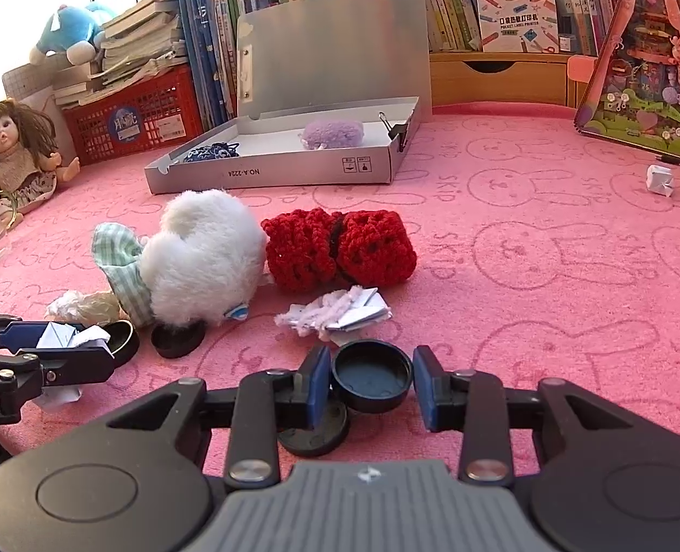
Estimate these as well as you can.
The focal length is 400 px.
From the viewpoint of this photo, the spot at 295,433 is sixteen centimetres away.
From the viewpoint of this photo, the spot at 255,386 is nine centimetres away.
The estimated depth of the spot at 353,283 from the camera is twenty-three centimetres.
The estimated depth of the spot at 430,225 from the camera is twenty-eight centimetres.
